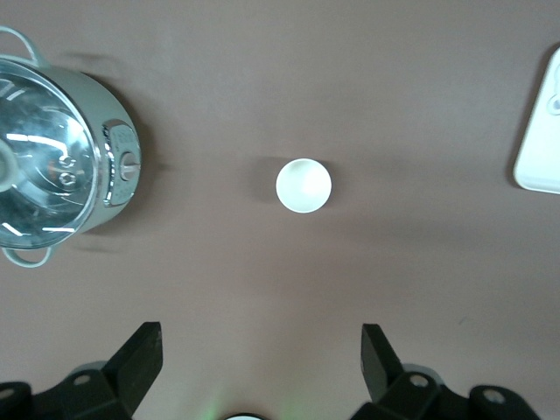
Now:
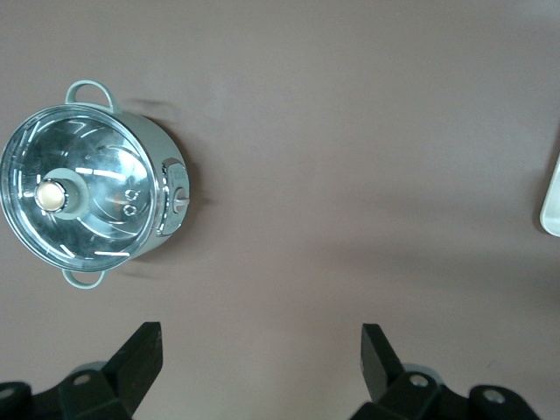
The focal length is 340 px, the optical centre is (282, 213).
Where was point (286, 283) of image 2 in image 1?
[254, 251]
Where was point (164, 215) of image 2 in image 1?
[110, 183]
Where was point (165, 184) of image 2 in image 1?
[108, 148]
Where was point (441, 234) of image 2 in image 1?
[413, 192]
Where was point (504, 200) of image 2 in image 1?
[478, 154]
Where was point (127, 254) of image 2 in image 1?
[70, 228]
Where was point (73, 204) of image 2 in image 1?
[1, 174]
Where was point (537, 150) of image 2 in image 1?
[513, 99]
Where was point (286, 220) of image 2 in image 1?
[250, 184]
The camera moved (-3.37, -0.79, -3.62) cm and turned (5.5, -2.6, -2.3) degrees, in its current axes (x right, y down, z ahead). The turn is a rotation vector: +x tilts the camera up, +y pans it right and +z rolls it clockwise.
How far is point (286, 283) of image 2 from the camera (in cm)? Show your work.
Same point in image 1: (254, 251)
Lens distortion: small
With the camera's turn undone = (254, 251) rotated by (-5.5, 2.6, 2.3) degrees = (267, 283)
Parallax in x = 267 - 286 = -19 px
Pixels from centre = 267 - 282 = -15 px
Depth = (focal length * move right - pixels from centre * move ahead) / parallax = (340 * (-3.37) - (-15) * (-3.62)) / (-19) = (-1145.8 - 54.3) / (-19) = -1200.1 / (-19) = 63.2 cm
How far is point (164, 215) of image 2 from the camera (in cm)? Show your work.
Same point in image 1: (110, 183)
Lens distortion: small
With the camera's turn undone = (110, 183) rotated by (-5.5, 2.6, 2.3) degrees = (130, 210)
Parallax in x = 130 - 164 = -34 px
Pixels from centre = 130 - 282 = -152 px
Depth = (focal length * move right - pixels from centre * move ahead) / parallax = (340 * (-3.37) - (-152) * (-3.62)) / (-34) = (-1145.8 - 550.24) / (-34) = -1696.04 / (-34) = 49.9 cm
